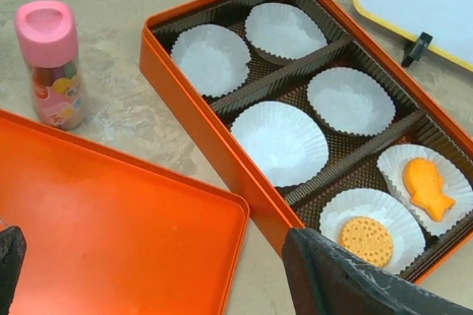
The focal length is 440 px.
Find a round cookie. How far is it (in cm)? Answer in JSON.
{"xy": [364, 236], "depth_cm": 38.3}
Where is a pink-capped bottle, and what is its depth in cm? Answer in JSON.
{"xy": [46, 32], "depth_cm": 30.4}
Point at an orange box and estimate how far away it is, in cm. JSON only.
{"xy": [286, 207], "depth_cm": 33.5}
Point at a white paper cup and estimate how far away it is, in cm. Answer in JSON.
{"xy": [277, 133], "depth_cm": 42.3}
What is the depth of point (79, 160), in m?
0.391
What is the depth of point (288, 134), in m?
0.422
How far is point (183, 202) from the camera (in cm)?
38.7
